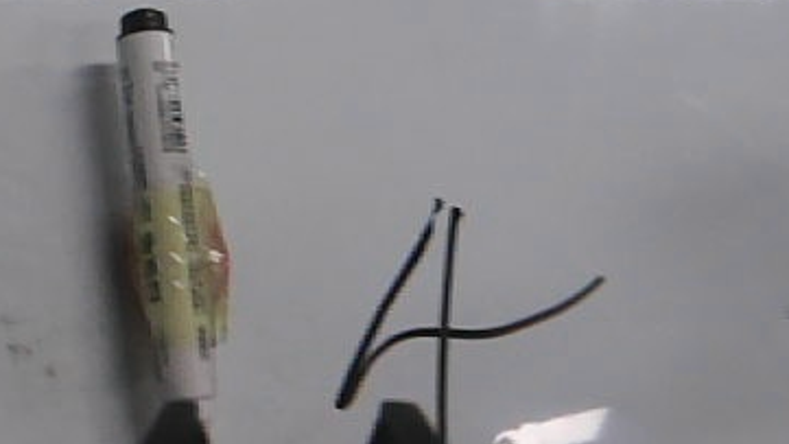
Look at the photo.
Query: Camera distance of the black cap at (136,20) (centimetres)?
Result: 29.3 cm.
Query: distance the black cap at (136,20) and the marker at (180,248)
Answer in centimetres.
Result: 6.4 cm.
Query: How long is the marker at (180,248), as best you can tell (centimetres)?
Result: 10.5 cm.
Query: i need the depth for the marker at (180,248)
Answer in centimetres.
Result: 28.0 cm.
